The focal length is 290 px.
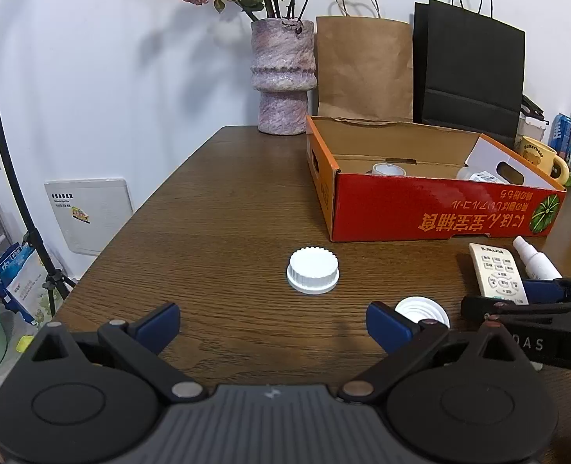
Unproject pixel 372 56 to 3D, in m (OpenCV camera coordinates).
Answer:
(0.184, -0.364, 0.507)

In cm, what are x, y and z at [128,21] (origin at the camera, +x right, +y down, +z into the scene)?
(-40.6, -55.5, 53.1)

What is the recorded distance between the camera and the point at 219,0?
0.388 m

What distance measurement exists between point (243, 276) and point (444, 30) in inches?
23.23

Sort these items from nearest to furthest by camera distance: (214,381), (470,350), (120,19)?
1. (470,350)
2. (214,381)
3. (120,19)

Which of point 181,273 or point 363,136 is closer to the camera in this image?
point 181,273

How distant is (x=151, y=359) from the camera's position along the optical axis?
69 mm

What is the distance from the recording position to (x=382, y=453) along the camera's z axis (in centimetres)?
3.9

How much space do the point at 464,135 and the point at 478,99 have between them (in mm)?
145

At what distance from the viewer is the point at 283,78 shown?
1.637 feet

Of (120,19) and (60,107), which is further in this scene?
(60,107)

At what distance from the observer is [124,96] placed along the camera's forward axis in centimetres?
65.6

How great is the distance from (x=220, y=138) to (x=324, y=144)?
34.4 centimetres

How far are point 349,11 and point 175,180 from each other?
0.529 m

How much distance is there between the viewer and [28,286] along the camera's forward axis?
861mm

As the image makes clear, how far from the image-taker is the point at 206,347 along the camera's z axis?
0.586ft

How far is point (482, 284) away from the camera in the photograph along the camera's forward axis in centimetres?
19.4

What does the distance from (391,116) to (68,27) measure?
0.940 meters

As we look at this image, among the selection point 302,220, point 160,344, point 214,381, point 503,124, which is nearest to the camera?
point 160,344

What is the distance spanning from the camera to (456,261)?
0.250 metres

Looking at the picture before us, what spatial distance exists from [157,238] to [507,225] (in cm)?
39.1

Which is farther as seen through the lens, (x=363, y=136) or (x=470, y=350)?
(x=363, y=136)

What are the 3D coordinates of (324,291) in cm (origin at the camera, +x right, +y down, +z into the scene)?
(3.0, 4.6, 21.9)
